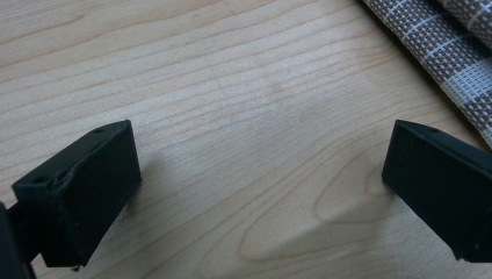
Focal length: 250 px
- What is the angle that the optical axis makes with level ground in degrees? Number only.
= 69
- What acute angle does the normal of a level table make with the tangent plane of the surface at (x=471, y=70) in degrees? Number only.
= 76
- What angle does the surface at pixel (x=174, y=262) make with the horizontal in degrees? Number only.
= 0
